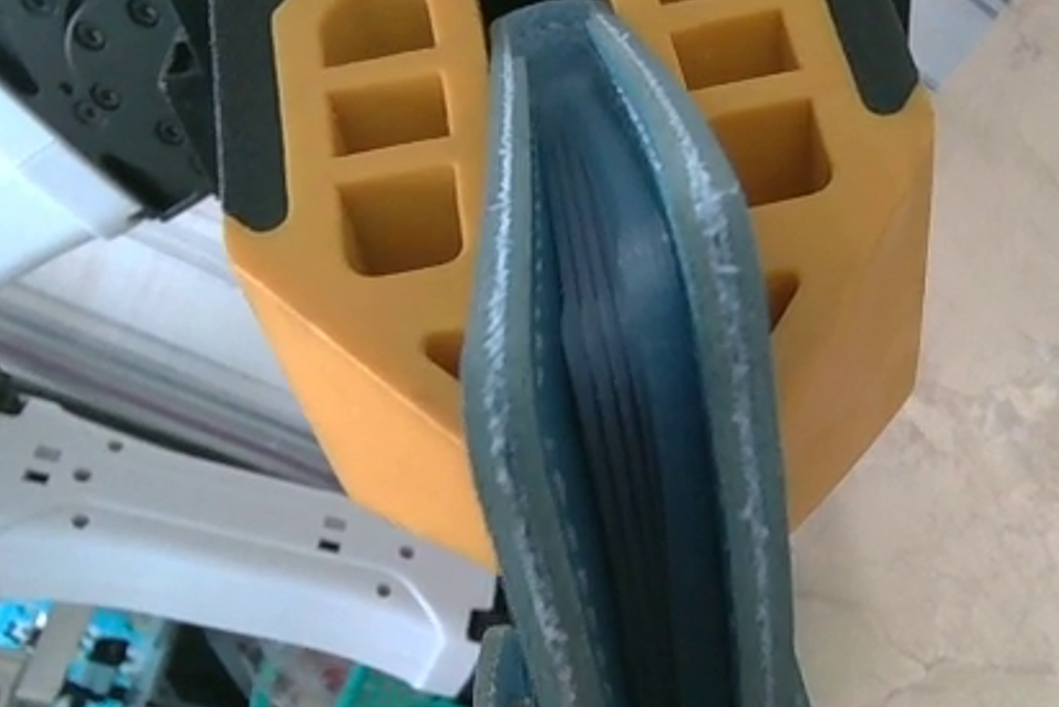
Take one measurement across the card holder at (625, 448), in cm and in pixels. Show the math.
Actual size: about 1.5 cm
Opposite edges: (491, 542), (784, 505)
Apparent size = sqrt((784 - 491)^2 + (542 - 505)^2) = 295 px
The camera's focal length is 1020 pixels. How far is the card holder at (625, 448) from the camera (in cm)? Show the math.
Distance from the camera = focal length * actual size / apparent size = 1020 * 1.5 / 295 = 5.2 cm
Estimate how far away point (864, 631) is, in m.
0.44
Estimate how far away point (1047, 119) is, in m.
0.47
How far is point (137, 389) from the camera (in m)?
0.74
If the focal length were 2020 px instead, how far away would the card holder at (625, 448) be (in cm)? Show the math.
Distance from the camera = focal length * actual size / apparent size = 2020 * 1.5 / 295 = 10.3 cm
